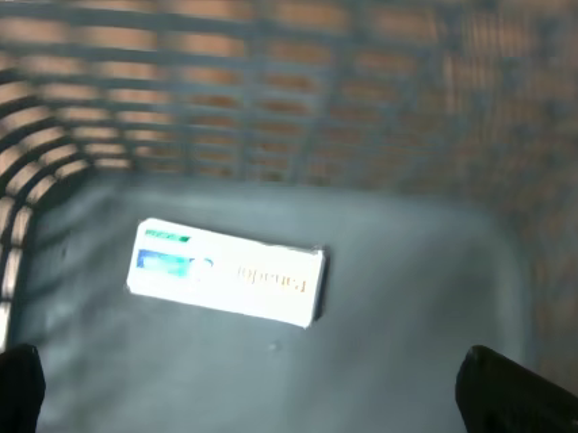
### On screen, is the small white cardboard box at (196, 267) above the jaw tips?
Yes

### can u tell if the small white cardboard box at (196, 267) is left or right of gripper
Left

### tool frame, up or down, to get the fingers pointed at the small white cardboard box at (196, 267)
Down

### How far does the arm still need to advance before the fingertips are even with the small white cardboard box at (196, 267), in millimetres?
181 mm

